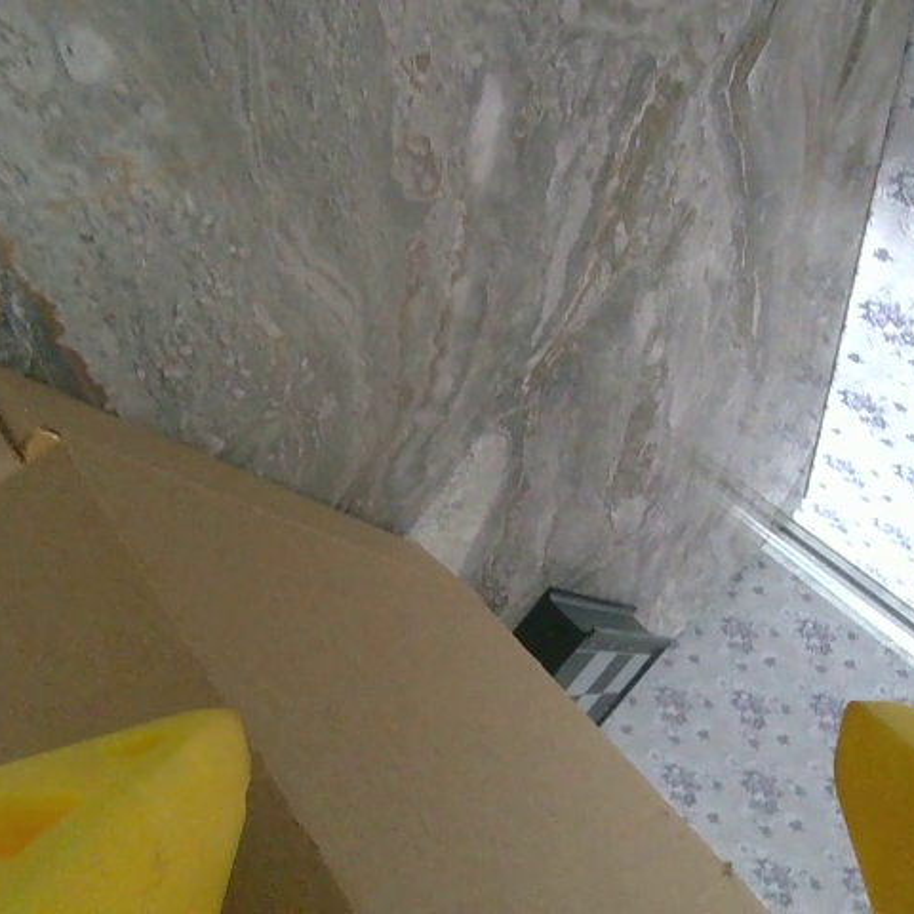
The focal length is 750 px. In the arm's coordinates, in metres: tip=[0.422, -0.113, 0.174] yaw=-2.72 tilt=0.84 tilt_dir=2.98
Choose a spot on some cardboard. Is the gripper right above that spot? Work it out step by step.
Cardboard: pixel (103, 579)
Where the gripper would land: (63, 231)
Error right in the picture ≈ -0.032 m (measured in the arm's xy plane; from this camera angle, the point appears right of the landing spot)
Error up in the picture ≈ -0.017 m
Picture right, in the arm's axes = (cos(yaw), sin(yaw)) = (cos(-2.72), sin(-2.72)) = (-0.912, -0.409)
Picture up, in the arm's axes = (-sin(yaw), cos(yaw)) = (0.409, -0.912)
Move = error right * picture right + error up * picture up = -0.032 * (-0.912, -0.409) + (-0.017) * (0.409, -0.912) = (0.022, 0.029) m
Target = tip + move = (0.422, -0.113) + (0.022, 0.029) = (0.444, -0.084) m
Length of the move = sqrt(0.022^2 + 0.029^2) = 0.036 m
Lined up (within 0.02 m)? 0.036 >= 0.02, so no
